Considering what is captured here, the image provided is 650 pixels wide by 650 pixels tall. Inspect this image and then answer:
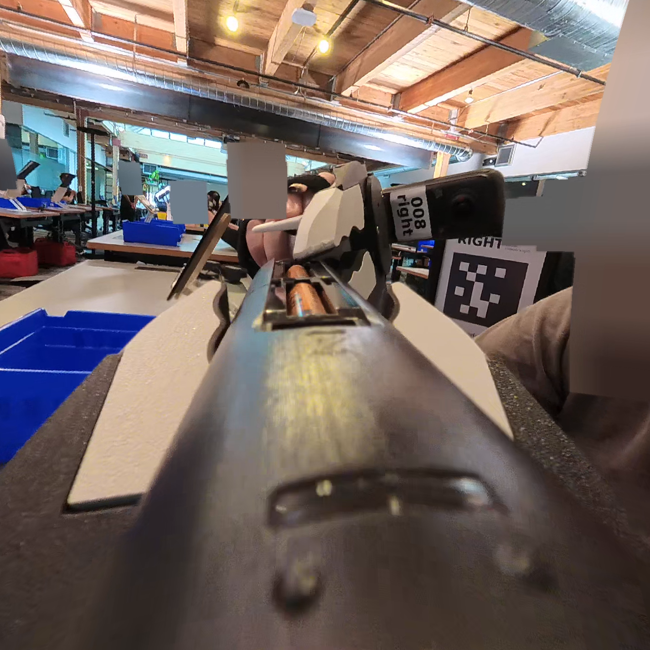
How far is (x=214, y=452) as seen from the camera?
0.183 ft

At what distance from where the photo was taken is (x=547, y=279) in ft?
2.44

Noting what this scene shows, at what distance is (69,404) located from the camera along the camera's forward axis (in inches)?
2.97

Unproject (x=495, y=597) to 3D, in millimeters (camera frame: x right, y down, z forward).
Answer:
(18, 29, 42)

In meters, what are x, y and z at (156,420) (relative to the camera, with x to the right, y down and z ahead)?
(-0.034, 0.019, 0.073)

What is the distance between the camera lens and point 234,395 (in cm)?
6.4

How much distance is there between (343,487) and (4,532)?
0.172 feet

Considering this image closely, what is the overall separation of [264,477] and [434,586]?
0.02 m

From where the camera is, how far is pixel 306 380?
0.06 m

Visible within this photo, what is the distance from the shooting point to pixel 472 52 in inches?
175.20

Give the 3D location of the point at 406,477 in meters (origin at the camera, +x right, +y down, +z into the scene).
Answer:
(0.011, 0.020, 0.050)

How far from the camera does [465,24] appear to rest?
3.70 m

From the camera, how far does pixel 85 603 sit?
4.5cm

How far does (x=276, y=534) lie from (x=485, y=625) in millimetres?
24

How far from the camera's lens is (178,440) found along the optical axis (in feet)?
0.20

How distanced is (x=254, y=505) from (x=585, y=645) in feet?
0.13
